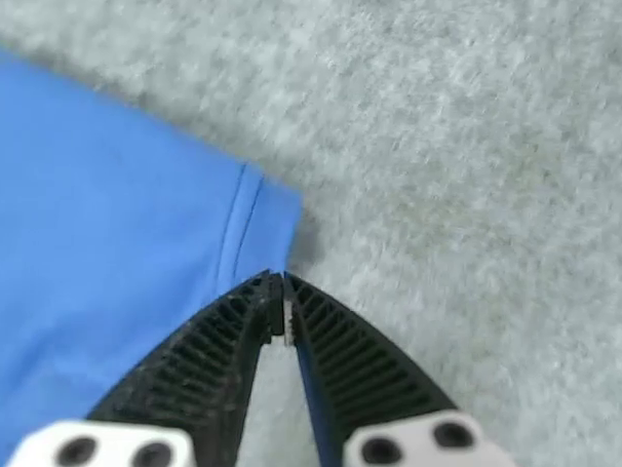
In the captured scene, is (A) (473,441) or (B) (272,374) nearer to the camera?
(A) (473,441)

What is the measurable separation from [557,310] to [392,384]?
0.158m

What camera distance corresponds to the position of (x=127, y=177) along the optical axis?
16.7cm

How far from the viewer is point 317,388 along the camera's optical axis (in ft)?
0.306

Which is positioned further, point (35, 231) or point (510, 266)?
point (510, 266)

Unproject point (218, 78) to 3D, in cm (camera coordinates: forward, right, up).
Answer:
(17.1, -3.4, 5.7)

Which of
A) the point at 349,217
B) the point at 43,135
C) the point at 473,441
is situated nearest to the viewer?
the point at 473,441

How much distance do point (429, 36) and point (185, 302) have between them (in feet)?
0.444

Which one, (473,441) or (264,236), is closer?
(473,441)

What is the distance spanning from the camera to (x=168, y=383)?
3.60 inches

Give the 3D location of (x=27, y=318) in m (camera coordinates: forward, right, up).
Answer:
(0.177, -0.106, -0.032)

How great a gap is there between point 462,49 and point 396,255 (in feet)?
0.280

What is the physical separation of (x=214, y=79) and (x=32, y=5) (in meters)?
0.064

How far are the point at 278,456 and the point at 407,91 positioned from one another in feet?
0.551

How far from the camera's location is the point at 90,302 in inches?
6.91

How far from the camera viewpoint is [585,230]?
0.208 meters

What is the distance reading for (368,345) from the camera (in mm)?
104

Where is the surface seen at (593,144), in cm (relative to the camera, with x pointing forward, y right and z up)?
(19.9, 12.0, 3.8)

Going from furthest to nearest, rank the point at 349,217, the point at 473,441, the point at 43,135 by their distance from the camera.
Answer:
the point at 349,217
the point at 43,135
the point at 473,441

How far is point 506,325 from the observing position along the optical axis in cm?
21.4

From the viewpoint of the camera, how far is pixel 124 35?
16.3 cm

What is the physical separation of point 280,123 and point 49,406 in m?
0.142

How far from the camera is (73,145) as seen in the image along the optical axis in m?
0.163
